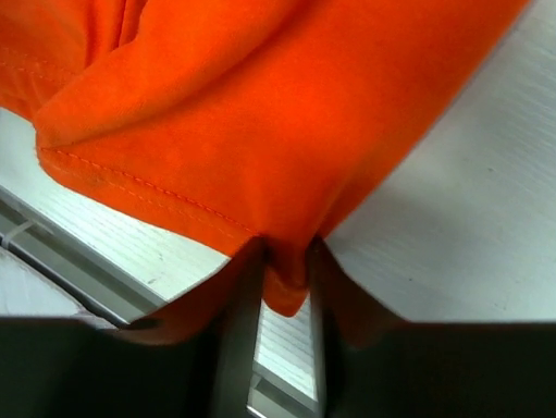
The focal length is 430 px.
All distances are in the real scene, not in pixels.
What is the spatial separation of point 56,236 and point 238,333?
6.27 inches

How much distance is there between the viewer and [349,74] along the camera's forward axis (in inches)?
4.17

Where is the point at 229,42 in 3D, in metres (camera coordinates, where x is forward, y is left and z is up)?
(0.099, 0.011, 0.039)

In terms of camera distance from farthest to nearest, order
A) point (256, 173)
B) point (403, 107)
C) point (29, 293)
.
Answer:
point (29, 293) > point (256, 173) > point (403, 107)

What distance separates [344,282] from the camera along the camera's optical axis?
100mm

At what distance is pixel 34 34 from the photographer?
152mm

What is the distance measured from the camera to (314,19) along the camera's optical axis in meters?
0.102

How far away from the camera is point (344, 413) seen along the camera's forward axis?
2.57 inches

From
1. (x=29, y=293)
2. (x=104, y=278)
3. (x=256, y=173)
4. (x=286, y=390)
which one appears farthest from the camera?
(x=29, y=293)

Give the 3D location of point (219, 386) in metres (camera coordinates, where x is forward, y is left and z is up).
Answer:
(0.086, 0.012, -0.035)

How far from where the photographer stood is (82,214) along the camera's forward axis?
205 millimetres

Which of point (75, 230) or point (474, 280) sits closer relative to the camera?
point (474, 280)

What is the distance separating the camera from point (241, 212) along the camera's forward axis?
5.49 inches

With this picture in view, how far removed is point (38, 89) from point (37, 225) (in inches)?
3.74

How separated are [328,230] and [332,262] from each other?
22 mm

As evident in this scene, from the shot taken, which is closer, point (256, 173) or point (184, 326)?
point (184, 326)

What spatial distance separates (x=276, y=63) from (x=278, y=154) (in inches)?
1.01

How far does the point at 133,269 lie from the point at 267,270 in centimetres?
9.0

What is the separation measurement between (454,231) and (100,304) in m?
0.188

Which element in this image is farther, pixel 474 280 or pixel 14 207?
pixel 14 207

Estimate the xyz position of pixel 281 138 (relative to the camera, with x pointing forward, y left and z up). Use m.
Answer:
(0.121, -0.001, 0.020)

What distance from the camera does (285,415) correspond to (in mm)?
208

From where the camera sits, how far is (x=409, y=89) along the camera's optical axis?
103 mm
